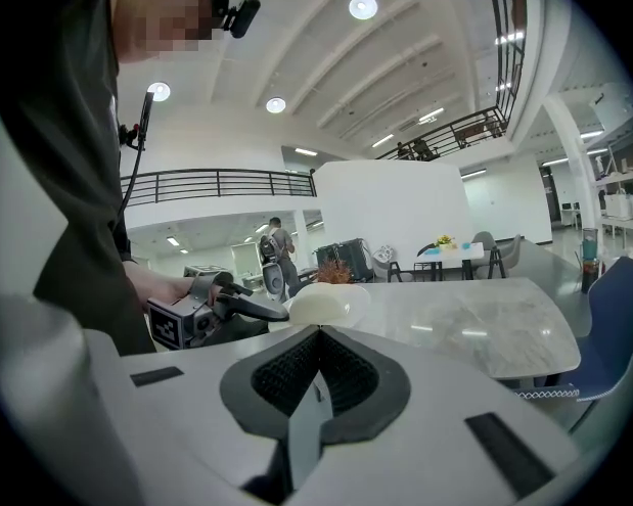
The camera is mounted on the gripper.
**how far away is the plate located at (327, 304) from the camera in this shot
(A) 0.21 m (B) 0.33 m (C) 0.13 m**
A

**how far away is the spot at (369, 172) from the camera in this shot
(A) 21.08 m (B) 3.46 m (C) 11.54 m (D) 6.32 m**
B

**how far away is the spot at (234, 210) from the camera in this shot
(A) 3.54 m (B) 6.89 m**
A

